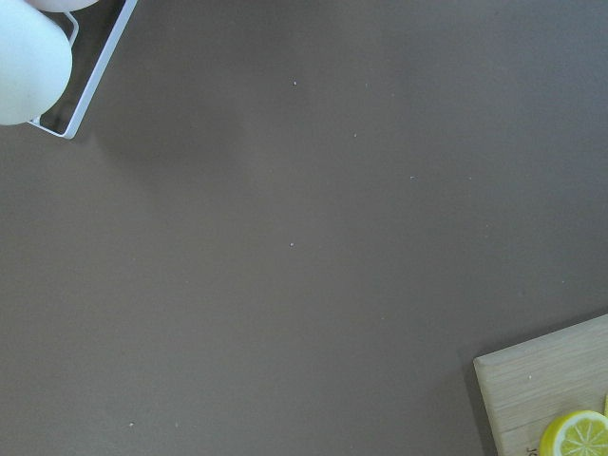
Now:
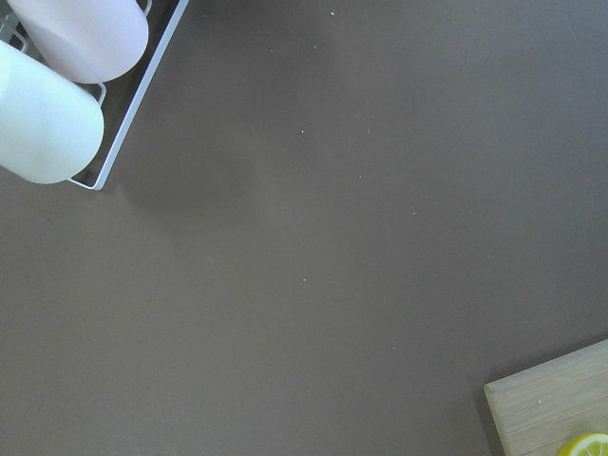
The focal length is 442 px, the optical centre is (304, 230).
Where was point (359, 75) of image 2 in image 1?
[360, 22]
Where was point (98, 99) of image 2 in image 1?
[69, 34]
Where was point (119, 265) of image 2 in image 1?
[92, 221]
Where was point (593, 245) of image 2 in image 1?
[596, 218]
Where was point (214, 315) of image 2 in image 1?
[194, 278]
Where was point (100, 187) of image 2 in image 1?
[71, 136]
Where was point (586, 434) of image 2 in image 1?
[575, 411]
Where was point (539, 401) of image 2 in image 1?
[529, 376]
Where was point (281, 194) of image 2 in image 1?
[270, 150]
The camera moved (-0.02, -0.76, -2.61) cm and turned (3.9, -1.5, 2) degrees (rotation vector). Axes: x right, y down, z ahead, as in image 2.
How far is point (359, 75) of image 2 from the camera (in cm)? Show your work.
Match in image 1: (360, 22)
Lens distortion: small
Without the rotation = (360, 22) rotated by (-3.9, 1.5, -2) degrees = (363, 55)
Disparity in y = 55 - 75 = -20 px
Pixels from centre = 55 - 230 = -175 px
Depth = (focal length · move down - pixels from centre · move ahead) / disparity = (442 · (-0.76) - (-175) · (-2.61)) / (-20) = (-335.92 - 456.75) / (-20) = -792.67 / (-20) = 39.6 cm
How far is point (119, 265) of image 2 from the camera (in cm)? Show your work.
Match in image 1: (92, 221)
Lens distortion: small
Without the rotation = (92, 221) rotated by (-3.9, 1.5, -2) degrees = (106, 258)
Disparity in x = 106 - 119 = -13 px
Pixels from centre = 106 - 304 = -198 px
Depth = (focal length · move right - pixels from centre · move ahead) / disparity = (442 · (-0.02) - (-198) · (-2.61)) / (-13) = (-8.84 - 516.78) / (-13) = -525.62 / (-13) = 40.4 cm
